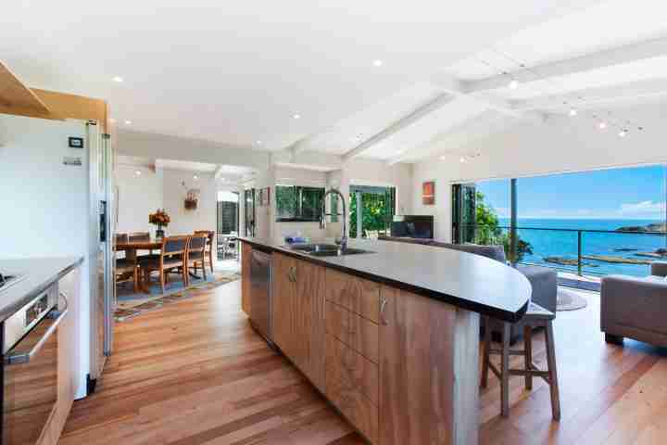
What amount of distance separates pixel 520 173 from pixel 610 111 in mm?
1637

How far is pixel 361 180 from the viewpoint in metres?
8.09

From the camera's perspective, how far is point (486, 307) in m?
0.94

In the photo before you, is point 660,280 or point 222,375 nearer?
point 222,375

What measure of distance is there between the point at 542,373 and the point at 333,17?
9.16 ft

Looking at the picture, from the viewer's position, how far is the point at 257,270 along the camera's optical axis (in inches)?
115

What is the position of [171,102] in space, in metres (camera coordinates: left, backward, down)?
(2.08, -4.03, -1.54)

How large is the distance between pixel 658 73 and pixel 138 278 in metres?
7.66

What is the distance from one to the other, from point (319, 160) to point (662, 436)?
6.64m

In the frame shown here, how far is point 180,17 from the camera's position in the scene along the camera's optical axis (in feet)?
7.73

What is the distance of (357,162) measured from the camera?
314 inches

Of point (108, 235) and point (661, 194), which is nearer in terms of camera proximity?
point (108, 235)

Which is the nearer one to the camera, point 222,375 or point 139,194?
point 222,375

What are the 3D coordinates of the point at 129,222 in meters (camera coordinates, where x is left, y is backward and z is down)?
(4.71, -7.22, -0.01)

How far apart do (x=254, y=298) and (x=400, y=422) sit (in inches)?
80.4

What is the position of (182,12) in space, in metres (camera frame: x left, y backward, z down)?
(1.11, -2.30, -1.54)

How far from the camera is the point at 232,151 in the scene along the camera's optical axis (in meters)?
6.39

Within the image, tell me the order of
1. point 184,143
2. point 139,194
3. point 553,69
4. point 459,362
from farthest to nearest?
point 139,194
point 184,143
point 553,69
point 459,362

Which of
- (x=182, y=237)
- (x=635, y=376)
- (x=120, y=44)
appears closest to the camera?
(x=635, y=376)

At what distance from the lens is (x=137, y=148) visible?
5402 mm

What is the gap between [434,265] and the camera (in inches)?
66.4

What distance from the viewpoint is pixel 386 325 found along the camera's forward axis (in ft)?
4.38

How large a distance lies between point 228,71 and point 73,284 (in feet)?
8.06
